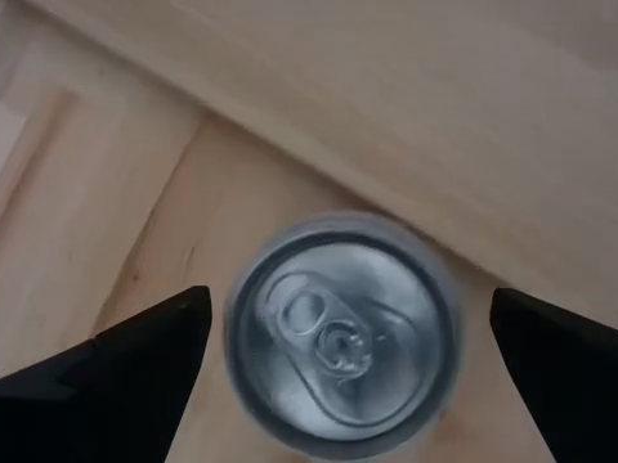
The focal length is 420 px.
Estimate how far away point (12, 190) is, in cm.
22.5
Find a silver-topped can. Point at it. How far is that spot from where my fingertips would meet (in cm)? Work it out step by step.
Where the fingertips would meet: at (355, 308), depth ≈ 11.0 cm
Silver-topped can: at (344, 329), depth ≈ 8.6 cm
Forward = object depth − fingertip depth = 8.6 − 11.0 = -2.4 cm
Right of the fingertips ≈ -0.5 cm
Down from the fingertips ≈ 0.0 cm
Straight-line distance = √(forward² + right² + down²) = √((-2.4)² + (-0.5)² + 0.0²) = 2.5 cm
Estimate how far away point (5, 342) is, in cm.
22.2
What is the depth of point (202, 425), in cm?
21.1
